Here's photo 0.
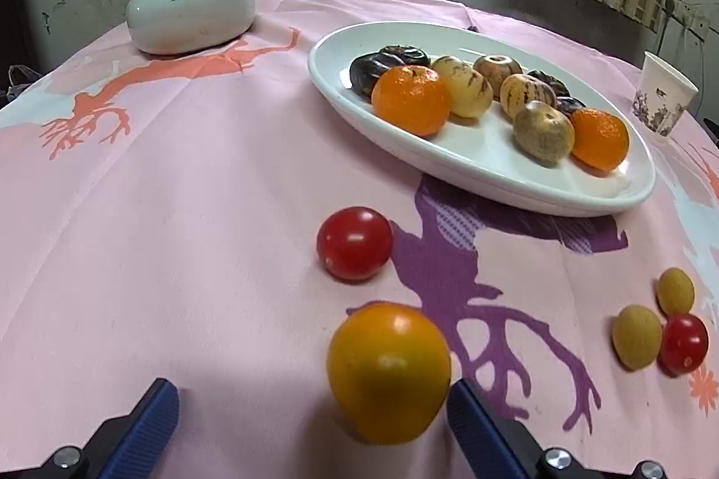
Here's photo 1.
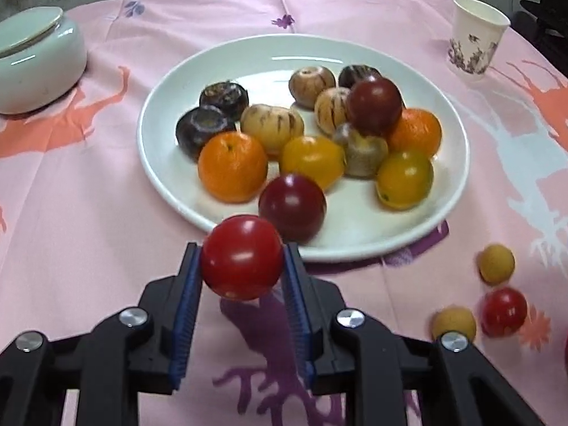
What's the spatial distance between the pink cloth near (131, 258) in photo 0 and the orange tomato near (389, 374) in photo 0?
They're about 0.122 m apart.

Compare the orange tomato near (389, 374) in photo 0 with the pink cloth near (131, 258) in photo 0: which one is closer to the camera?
It looks like the orange tomato is nearer.

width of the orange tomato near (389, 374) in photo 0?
It's about 0.036 m across.

